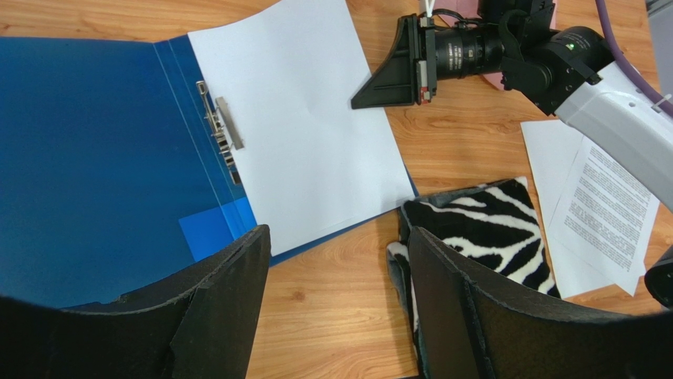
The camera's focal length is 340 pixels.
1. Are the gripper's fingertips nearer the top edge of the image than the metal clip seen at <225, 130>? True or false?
False.
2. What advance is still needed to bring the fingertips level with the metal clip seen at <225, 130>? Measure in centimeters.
Looks like 25.4 centimeters.
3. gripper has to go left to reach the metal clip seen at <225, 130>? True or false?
True
